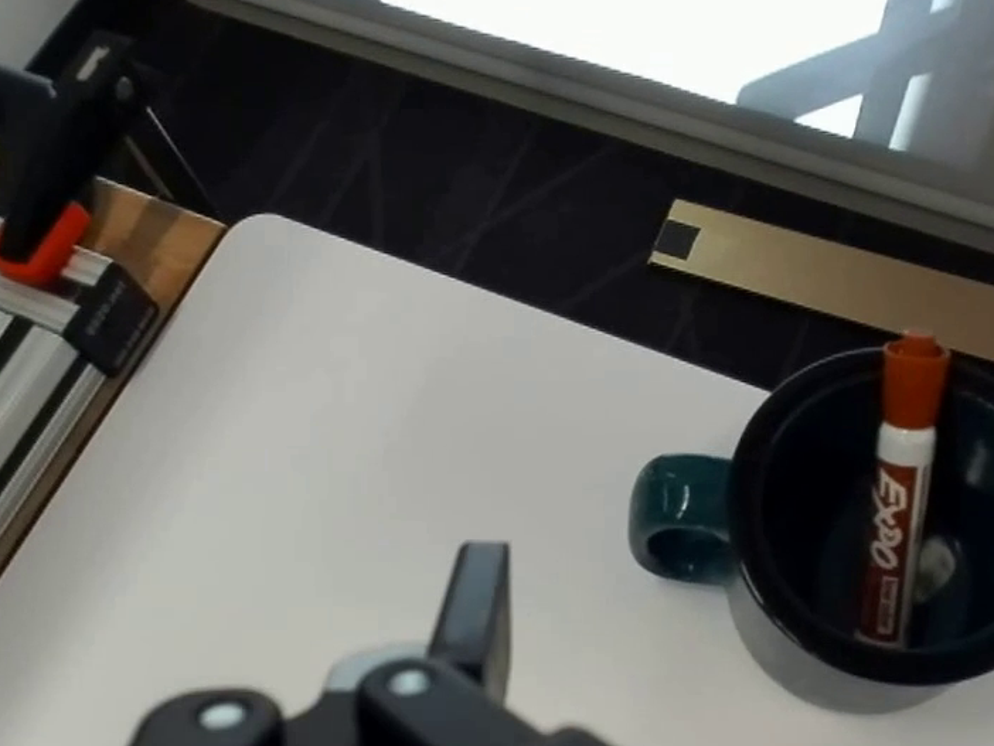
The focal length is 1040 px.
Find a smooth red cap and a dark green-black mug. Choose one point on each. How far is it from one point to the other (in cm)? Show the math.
Smooth red cap: pixel (918, 358), depth ≈ 30.1 cm
Dark green-black mug: pixel (748, 521), depth ≈ 30.6 cm
Difference across the image ≈ 6.8 cm
Depth difference = 30.6 - 30.1 = 0.5 cm
Distance = √(difference across the image² + depth difference²) = √(6.8² + 0.5²) = 6.8 cm
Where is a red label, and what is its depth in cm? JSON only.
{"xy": [894, 493], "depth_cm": 31.8}
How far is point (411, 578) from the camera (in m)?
0.401
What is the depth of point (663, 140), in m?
1.369
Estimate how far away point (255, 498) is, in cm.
41.6
